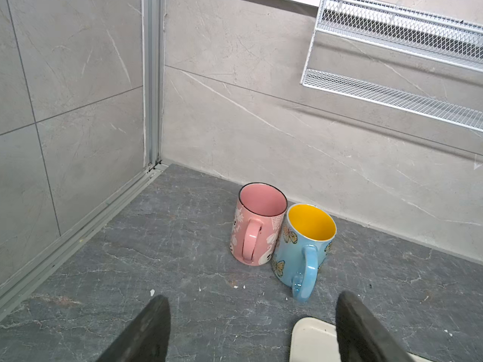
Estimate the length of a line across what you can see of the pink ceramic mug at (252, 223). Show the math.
True size: about 7.7 cm
Edges: (234, 219), (279, 229)
Apparent size = sqrt((279 - 234)^2 + (229 - 219)^2) = 46 px
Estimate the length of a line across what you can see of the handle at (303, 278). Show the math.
True size: about 7.8 cm
Edges: (297, 299), (315, 247)
Apparent size = sqrt((315 - 297)^2 + (299 - 247)^2) = 55 px
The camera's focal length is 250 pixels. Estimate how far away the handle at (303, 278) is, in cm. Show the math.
Depth = focal length * true size / apparent size = 250 * 7.8 / 55 = 35.5 cm
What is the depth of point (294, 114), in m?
0.591
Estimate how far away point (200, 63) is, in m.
0.593
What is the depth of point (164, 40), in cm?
58.9
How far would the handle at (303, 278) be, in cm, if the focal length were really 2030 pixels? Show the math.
Depth = focal length * true size / apparent size = 2030 * 7.8 / 55 = 287.9 cm
